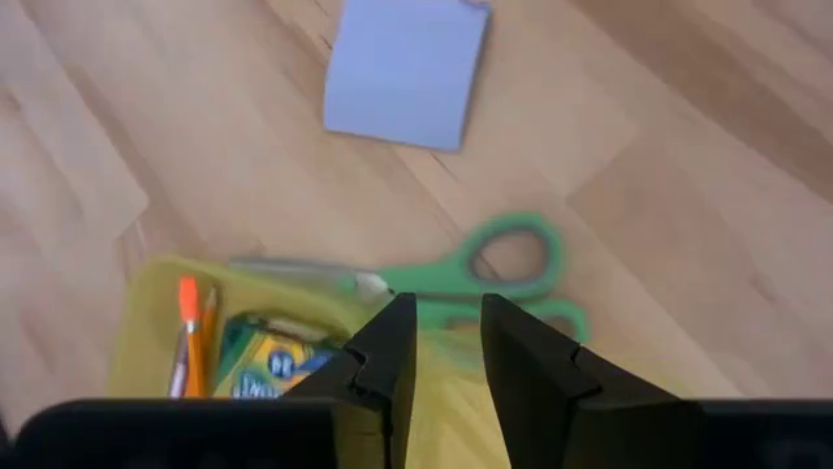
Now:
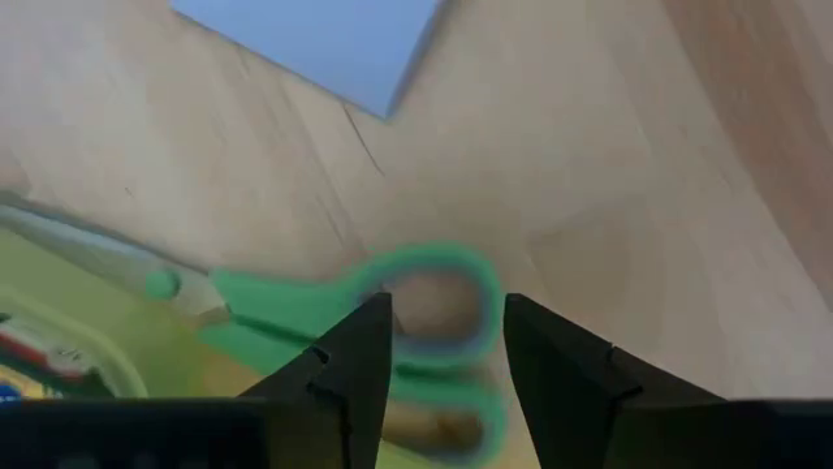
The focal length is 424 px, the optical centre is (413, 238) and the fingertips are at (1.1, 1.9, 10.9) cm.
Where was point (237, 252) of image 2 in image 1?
[387, 254]
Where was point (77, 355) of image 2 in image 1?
[314, 331]
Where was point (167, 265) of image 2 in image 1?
[349, 274]
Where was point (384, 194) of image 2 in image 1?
[467, 195]
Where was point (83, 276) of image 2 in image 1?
[303, 291]
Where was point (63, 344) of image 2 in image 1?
[305, 327]
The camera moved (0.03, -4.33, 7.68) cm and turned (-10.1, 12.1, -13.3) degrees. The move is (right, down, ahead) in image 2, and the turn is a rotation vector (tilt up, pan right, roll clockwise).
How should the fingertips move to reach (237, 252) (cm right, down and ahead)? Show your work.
Match in image 1: (387, 254)
Lens distortion: small
Corrected for the turn = (387, 254) rotated by (10.1, -12.1, 13.3) degrees = (300, 161)
Parallax in y = 161 - 252 = -91 px
Pixels from centre = 161 - 238 = -77 px
Depth = (focal length * move down - pixels from centre * move ahead) / parallax = (424 * (-4.33) - (-77) * 7.68) / (-91) = (-1835.92 - (-591.36)) / (-91) = -1244.56 / (-91) = 13.7 cm
Right of the camera = (x - centre x) * depth / focal length = (237 - 413) * 13.7 / 424 = -5.7 cm
Down from the camera = (y - centre y) * depth / focal length = (252 - 238) * 13.7 / 424 = 0.5 cm
Offset = (right, down, depth) - fingertips = (-5.7, 0.5, 13.7) - (1.1, 1.9, 10.9) = (-6.8, -1.4, 2.8) cm
Between the fingers? no
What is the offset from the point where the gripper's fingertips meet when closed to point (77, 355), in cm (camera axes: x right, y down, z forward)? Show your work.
Match in image 1: (314, 331)
Lens distortion: small
Corrected for the turn = (314, 331) rotated by (10.1, -12.1, 13.3) degrees = (205, 222)
Parallax in y = 222 - 355 = -133 px
Pixels from centre = 222 - 238 = -16 px
Depth = (focal length * move down - pixels from centre * move ahead) / parallax = (424 * (-4.33) - (-16) * 7.68) / (-133) = (-1835.92 - (-122.88)) / (-133) = -1713.04 / (-133) = 12.9 cm
Right of the camera: about -10.4 cm
Down from the camera: about 3.6 cm
Offset = (right, down, depth) - fingertips = (-10.4, 3.6, 12.9) - (1.1, 1.9, 10.9) = (-11.5, 1.7, 2.0) cm
Between the fingers? no
